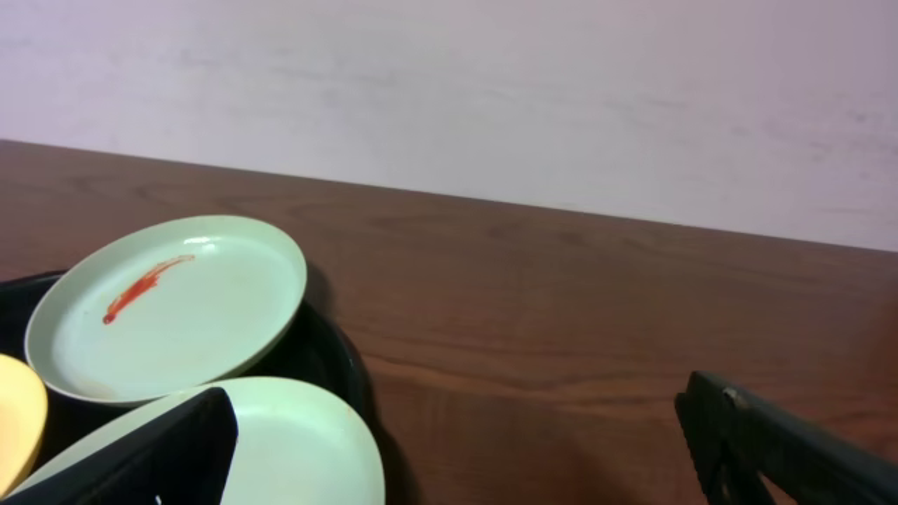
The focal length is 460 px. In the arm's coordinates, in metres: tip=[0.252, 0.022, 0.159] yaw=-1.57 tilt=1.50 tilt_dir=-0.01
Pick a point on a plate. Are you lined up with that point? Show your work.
Plate: at (166, 313)
Going straight down, the gripper lands: below the picture
Gap right in the picture ≈ -0.199 m
Gap up in the picture ≈ 0.208 m
Picture right, in the arm's axes = (cos(yaw), sin(yaw)) = (cos(-1.57), sin(-1.57)) = (0.001, -1.000)
Picture up, in the arm's axes = (-sin(yaw), cos(yaw)) = (1.000, 0.001)
Move = gap right × picture right + gap up × picture up = -0.199 × (0.001, -1.000) + 0.208 × (1.000, 0.001) = (0.208, 0.199) m
Goal = tip + move = (0.252, 0.022) + (0.208, 0.199) = (0.460, 0.221) m
Distance to move = √(0.208² + 0.199²) = 0.288 m
Lined up (within 0.02 m)? 0.288 ≥ 0.02, so no
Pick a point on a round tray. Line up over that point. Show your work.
Round tray: at (313, 357)
Going straight down, the gripper lands: below the picture
Gap right in the picture ≈ -0.081 m
Gap up in the picture ≈ 0.179 m
Picture right, in the arm's axes = (cos(yaw), sin(yaw)) = (cos(-1.57), sin(-1.57)) = (0.001, -1.000)
Picture up, in the arm's axes = (-sin(yaw), cos(yaw)) = (1.000, 0.001)
Move = gap right × picture right + gap up × picture up = -0.081 × (0.001, -1.000) + 0.179 × (1.000, 0.001) = (0.179, 0.081) m
Goal = tip + move = (0.252, 0.022) + (0.179, 0.081) = (0.431, 0.103) m
Distance to move = √(0.179² + 0.081²) = 0.196 m
Already lined up (within 0.02 m)? 0.196 ≥ 0.02, so no
